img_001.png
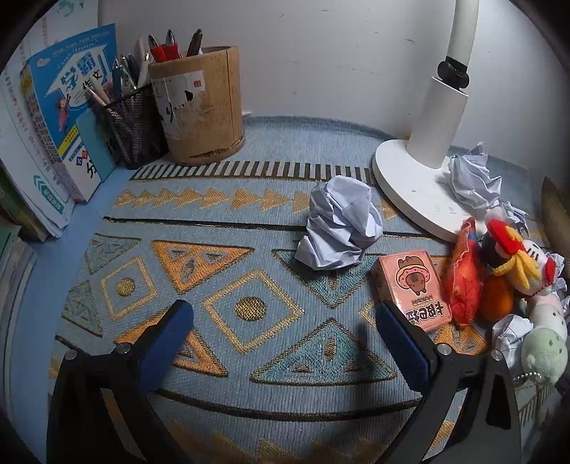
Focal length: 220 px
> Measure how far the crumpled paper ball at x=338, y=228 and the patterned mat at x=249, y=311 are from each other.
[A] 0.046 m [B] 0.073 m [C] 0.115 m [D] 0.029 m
B
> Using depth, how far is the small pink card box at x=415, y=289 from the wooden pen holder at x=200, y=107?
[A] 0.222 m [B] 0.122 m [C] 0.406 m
A
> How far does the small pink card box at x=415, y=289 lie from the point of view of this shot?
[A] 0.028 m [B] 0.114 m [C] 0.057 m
B
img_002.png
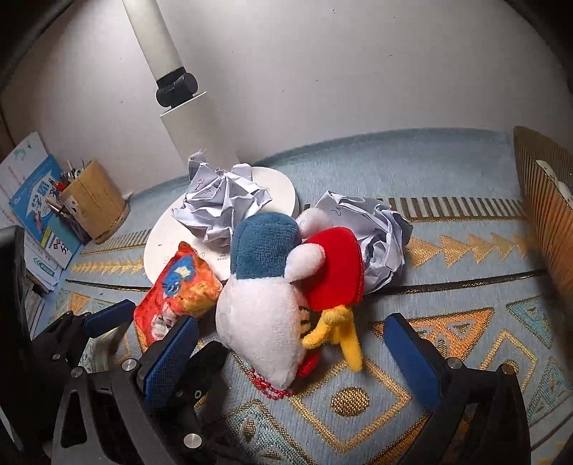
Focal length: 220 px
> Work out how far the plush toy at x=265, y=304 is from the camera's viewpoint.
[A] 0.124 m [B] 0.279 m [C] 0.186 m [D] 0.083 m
D
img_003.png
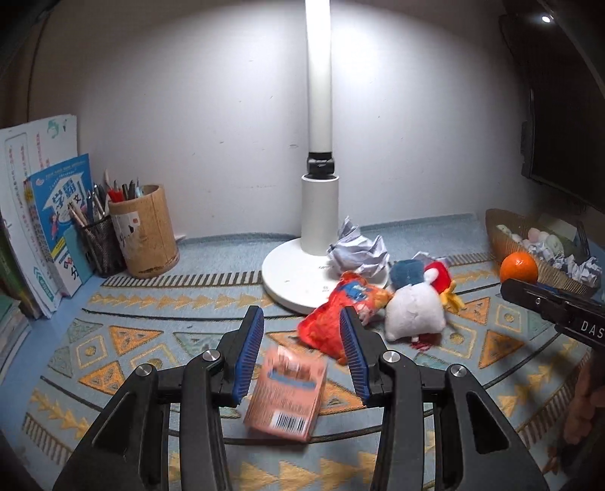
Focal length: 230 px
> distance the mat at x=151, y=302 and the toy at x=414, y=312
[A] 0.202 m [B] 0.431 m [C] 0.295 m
C
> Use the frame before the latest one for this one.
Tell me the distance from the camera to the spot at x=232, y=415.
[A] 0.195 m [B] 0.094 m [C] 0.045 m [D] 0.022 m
B
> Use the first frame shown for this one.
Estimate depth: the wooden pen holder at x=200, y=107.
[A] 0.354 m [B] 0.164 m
B
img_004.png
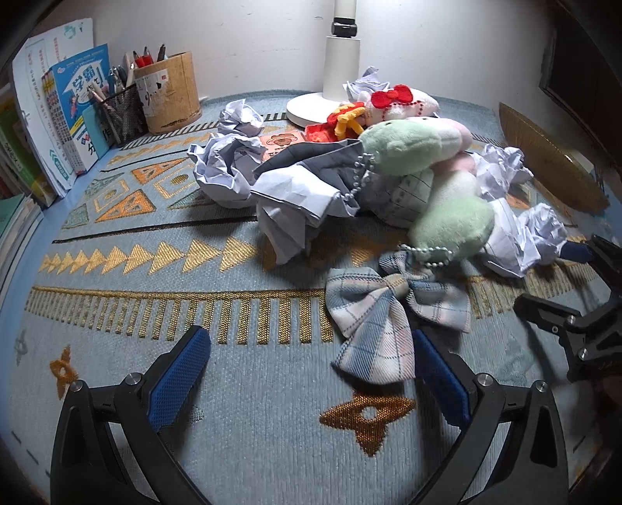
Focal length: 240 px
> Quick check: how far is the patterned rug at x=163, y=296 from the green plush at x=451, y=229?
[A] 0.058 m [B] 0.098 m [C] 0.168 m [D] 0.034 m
C
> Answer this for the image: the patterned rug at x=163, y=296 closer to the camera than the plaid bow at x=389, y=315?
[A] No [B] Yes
A
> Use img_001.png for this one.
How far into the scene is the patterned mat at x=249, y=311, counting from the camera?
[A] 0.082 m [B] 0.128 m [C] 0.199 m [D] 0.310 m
B
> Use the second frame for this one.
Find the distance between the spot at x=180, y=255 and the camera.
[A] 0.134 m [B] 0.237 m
A
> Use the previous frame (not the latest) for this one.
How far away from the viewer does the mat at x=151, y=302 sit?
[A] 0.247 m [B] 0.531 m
A
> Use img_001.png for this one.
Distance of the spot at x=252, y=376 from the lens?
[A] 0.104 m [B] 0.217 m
A
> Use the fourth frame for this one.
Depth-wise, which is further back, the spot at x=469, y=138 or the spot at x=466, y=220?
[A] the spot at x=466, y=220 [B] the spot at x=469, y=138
B
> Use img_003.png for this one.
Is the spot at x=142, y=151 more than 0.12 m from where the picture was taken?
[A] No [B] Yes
B
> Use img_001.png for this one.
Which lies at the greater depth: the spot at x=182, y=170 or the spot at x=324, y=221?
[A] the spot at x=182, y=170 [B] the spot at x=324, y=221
A
